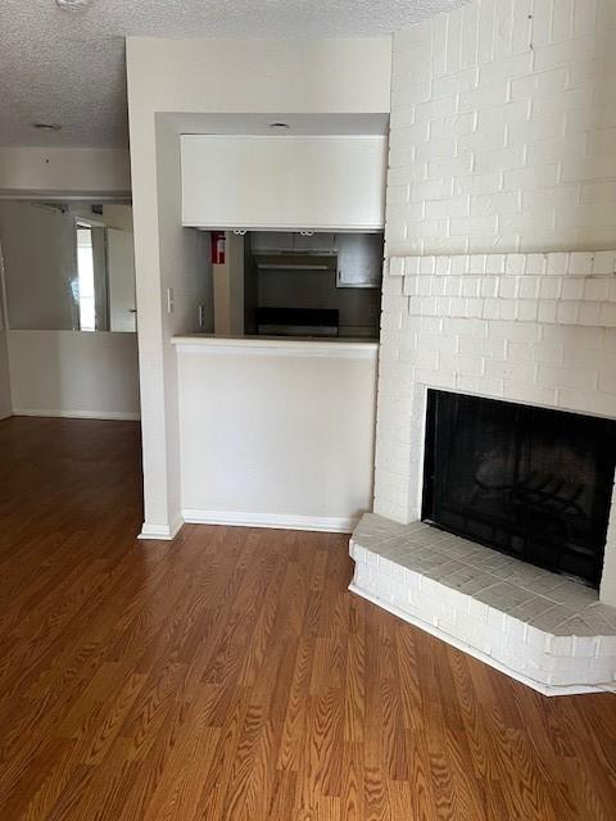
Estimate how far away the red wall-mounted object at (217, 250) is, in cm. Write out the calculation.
Edge pixels: (218, 231), (218, 265)
Actual span ≈ 22.8 cm
Span in pixels = 265 − 231 = 34 px
Focal length ≈ 580 px
Depth = focal length × actual span ÷ span in pixels = 580 × 22.8 ÷ 34 = 388.9 cm
